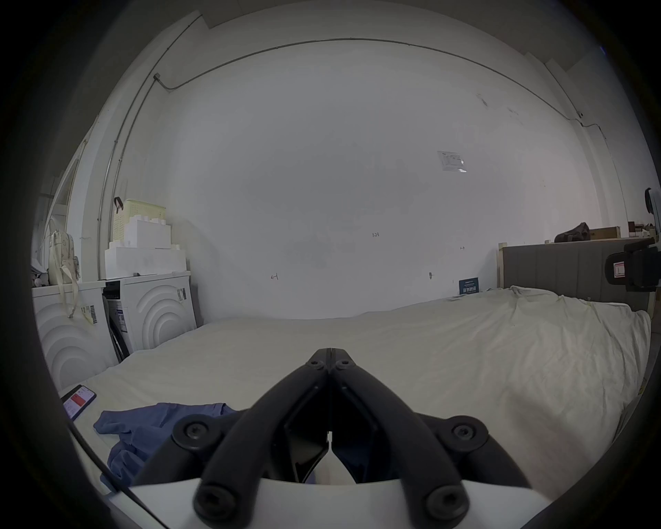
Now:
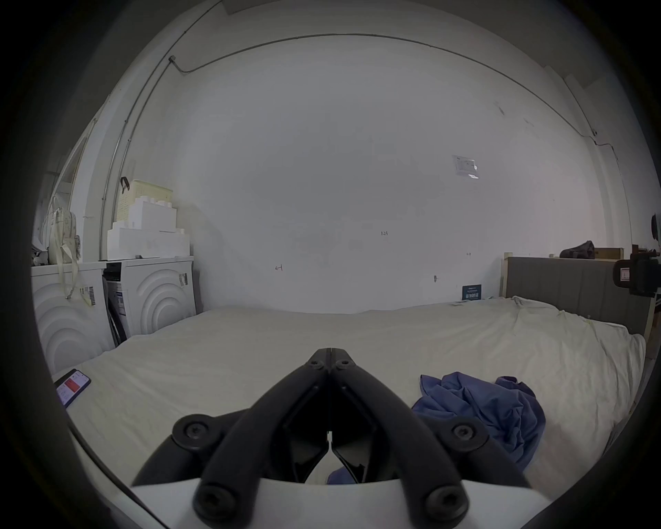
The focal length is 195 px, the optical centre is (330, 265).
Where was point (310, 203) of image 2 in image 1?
[300, 211]
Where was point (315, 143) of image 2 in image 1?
[301, 151]
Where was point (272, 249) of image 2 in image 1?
[267, 258]
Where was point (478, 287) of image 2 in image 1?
[475, 280]
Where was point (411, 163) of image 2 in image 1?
[398, 163]
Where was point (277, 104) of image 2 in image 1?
[262, 115]
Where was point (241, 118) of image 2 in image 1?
[228, 131]
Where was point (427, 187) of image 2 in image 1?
[415, 185]
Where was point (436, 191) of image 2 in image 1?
[424, 188]
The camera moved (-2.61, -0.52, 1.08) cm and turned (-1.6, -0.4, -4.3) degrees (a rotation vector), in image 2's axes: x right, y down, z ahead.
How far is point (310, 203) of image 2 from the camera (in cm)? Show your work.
In image 1: (300, 211)
Lens distortion: small
With the camera's turn undone = (300, 211) rotated by (1.6, 0.4, 4.3) degrees = (306, 203)
Parallax in x = 306 - 310 = -4 px, too small to triangulate
Estimated depth: about 113.5 cm
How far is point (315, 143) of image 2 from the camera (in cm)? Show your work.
In image 1: (301, 151)
Lens distortion: too large to triangulate
Estimated depth: about 110.9 cm
